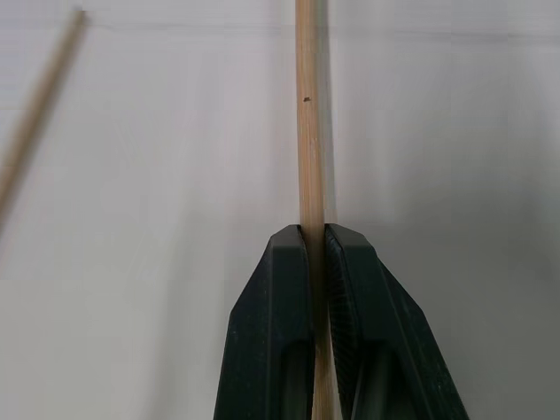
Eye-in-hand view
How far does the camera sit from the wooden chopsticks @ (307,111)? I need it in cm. That's 12.1 cm.
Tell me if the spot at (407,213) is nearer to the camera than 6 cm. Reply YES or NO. NO
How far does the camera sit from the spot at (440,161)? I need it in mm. The spot at (440,161) sits about 119 mm away.
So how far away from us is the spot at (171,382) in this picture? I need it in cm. Somewhere near 9.7 cm.
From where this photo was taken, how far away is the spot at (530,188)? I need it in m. Maybe 0.112 m.
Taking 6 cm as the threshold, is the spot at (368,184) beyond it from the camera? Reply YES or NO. YES
